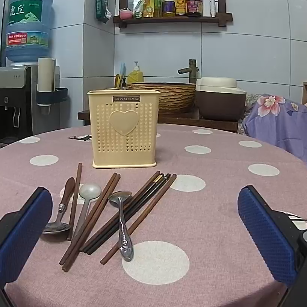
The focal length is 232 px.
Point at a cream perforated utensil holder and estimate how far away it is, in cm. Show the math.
Location: (124, 128)
Opposite edges: (91, 128), (155, 128)
Size in pixels = 155 - 91 = 64 px
Physical size ≈ 12.8 cm
Distance = focal length * physical size / size in pixels = 232 * 12.8 / 64 = 46.4 cm
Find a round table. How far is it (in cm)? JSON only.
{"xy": [219, 305], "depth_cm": 14.8}
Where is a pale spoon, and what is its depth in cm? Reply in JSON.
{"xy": [86, 199], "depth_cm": 32.9}
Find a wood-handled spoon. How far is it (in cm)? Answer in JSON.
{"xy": [60, 212], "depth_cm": 29.3}
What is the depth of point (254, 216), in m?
0.092
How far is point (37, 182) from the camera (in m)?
0.382
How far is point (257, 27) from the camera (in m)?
1.245
